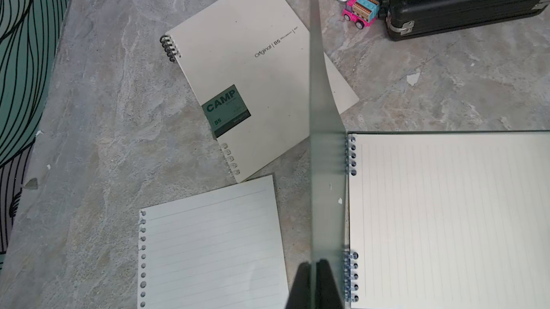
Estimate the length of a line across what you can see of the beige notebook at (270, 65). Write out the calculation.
Actual size ≈ 17.5 cm
Edges: (202, 107), (308, 43)
Apparent size = sqrt((308 - 202)^2 + (107 - 43)^2) = 124 px
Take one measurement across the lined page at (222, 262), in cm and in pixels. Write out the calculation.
Actual size ≈ 17.6 cm
Edges: (138, 264), (283, 262)
Apparent size = sqrt((283 - 138)^2 + (264 - 262)^2) = 145 px
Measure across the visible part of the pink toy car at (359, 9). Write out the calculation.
Actual size ≈ 4.7 cm
Edges: (347, 1), (375, 19)
Apparent size = sqrt((375 - 347)^2 + (19 - 1)^2) = 33 px
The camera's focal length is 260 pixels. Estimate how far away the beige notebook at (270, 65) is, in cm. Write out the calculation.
Depth = focal length * actual size / apparent size = 260 * 17.5 / 124 = 36.7 cm
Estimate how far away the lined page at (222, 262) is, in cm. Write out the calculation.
Depth = focal length * actual size / apparent size = 260 * 17.6 / 145 = 31.6 cm
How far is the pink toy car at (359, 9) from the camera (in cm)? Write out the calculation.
Depth = focal length * actual size / apparent size = 260 * 4.7 / 33 = 37.0 cm
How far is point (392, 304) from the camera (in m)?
0.277
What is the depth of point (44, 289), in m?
0.321
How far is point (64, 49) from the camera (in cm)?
43.7
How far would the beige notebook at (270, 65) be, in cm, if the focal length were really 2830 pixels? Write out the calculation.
Depth = focal length * actual size / apparent size = 2830 * 17.5 / 124 = 399.4 cm
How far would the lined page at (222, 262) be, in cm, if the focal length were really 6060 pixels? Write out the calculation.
Depth = focal length * actual size / apparent size = 6060 * 17.6 / 145 = 735.6 cm
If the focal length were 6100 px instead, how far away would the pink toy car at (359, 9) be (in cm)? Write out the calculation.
Depth = focal length * actual size / apparent size = 6100 * 4.7 / 33 = 868.8 cm
